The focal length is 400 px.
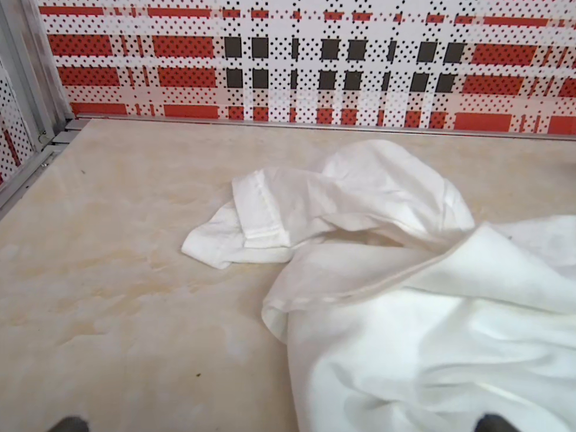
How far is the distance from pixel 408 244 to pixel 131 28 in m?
0.389

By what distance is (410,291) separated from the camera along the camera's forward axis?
17.1 centimetres

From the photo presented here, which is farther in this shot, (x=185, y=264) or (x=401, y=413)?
(x=185, y=264)

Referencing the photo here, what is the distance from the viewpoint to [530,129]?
0.504 meters

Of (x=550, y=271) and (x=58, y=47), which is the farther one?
(x=58, y=47)

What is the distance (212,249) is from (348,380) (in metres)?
0.148

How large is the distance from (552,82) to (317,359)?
0.470 meters

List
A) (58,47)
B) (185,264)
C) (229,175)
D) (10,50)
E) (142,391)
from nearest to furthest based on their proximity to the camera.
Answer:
(142,391) < (185,264) < (229,175) < (10,50) < (58,47)

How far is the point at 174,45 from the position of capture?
0.449 m

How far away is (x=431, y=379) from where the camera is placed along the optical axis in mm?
170

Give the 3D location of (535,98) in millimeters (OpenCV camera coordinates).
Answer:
(299, -134, 485)

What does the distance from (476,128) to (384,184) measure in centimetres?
33.6

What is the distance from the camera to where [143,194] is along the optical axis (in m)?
0.348

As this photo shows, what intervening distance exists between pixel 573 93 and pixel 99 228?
0.540 metres

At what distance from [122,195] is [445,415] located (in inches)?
11.53

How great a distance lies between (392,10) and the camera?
1.402 feet

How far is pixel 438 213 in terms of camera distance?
0.679ft

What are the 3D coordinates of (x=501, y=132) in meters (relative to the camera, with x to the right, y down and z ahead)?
(0.265, -0.097, 0.497)

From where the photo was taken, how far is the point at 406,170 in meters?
0.228

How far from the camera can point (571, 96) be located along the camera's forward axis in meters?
0.483

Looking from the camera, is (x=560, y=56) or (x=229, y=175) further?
(x=560, y=56)

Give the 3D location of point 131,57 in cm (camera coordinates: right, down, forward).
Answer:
(-18.4, -17.3, 45.7)

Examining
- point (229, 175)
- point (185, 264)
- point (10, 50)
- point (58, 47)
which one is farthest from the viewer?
point (58, 47)
